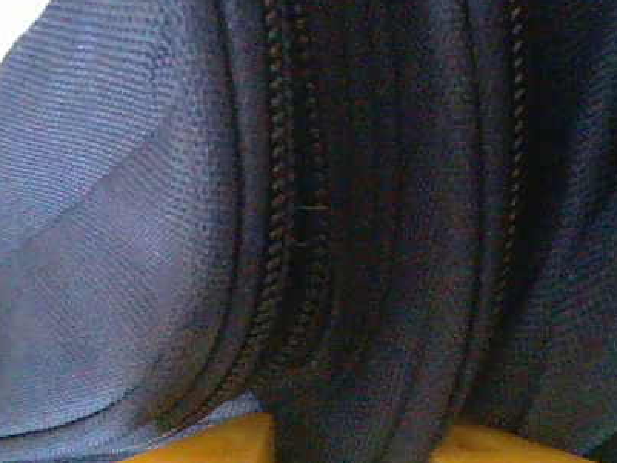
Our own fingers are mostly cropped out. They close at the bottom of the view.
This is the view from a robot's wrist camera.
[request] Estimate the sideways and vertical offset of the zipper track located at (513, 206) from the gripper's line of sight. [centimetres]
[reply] right: 1.9 cm, up: 4.3 cm
